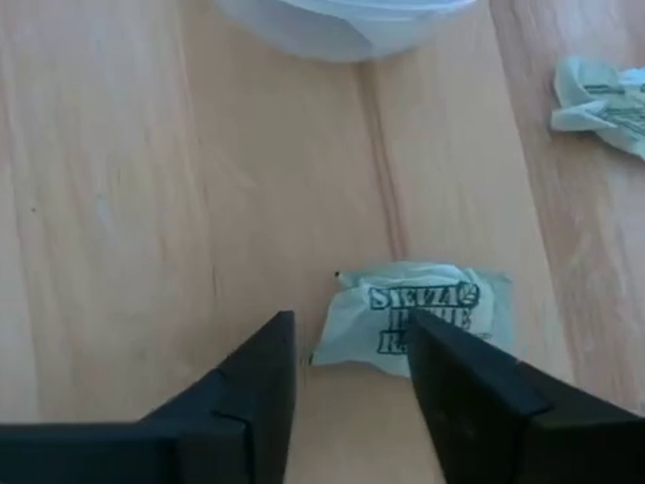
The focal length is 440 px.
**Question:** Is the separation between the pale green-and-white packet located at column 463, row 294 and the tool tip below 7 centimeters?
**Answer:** yes

